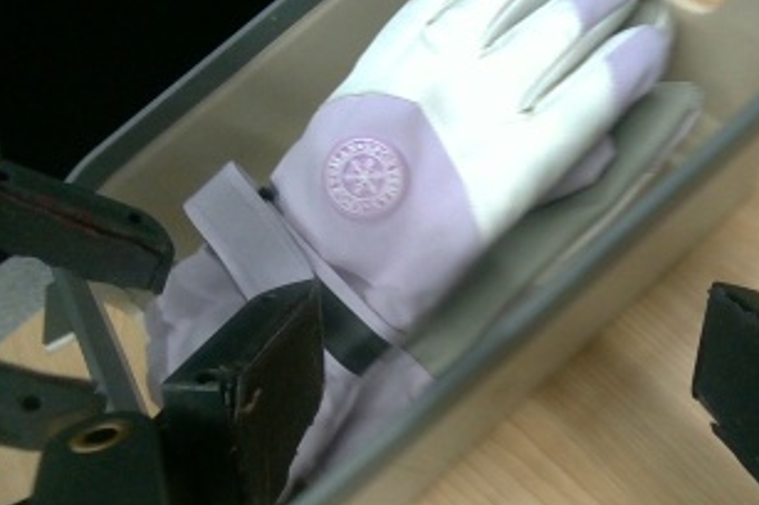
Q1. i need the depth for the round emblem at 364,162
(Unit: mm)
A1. Measured from the camera, the round emblem at 364,162 is 192 mm away.

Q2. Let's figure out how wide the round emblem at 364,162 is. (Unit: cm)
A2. The round emblem at 364,162 is approximately 2.9 cm in width.

